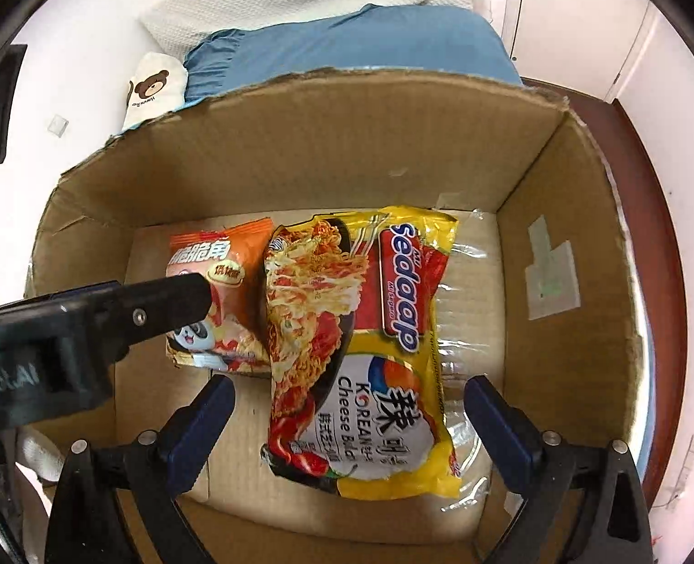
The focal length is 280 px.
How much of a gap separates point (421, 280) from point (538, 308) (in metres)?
0.062

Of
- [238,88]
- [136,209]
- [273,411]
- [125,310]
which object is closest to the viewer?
[125,310]

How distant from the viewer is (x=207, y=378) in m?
0.172

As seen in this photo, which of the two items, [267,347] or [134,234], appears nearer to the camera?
[267,347]

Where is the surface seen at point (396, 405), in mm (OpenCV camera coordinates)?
(22, 55, 117)

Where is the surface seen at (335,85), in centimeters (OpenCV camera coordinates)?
(-0.4, -7.5, 8.9)

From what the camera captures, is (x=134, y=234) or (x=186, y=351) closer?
(x=186, y=351)

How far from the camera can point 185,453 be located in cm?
6.1

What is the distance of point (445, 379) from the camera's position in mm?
150

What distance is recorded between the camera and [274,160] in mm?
133

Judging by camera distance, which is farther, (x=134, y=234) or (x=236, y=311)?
(x=134, y=234)

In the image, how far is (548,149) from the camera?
3.71 inches

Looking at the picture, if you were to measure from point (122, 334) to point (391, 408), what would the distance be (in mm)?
109

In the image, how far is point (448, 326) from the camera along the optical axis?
0.153 metres

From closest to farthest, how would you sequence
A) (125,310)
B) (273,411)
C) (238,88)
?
(125,310) < (238,88) < (273,411)

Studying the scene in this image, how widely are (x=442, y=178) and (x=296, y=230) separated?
85 millimetres

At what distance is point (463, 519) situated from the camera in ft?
0.409

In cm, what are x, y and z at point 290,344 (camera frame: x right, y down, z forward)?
(-2.7, 3.0, 13.3)

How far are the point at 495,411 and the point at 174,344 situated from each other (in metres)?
0.174

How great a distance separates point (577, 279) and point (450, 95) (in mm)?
87

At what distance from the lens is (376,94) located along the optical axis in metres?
0.091

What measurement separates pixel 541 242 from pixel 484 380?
0.073 m

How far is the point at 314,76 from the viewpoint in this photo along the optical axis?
88 mm
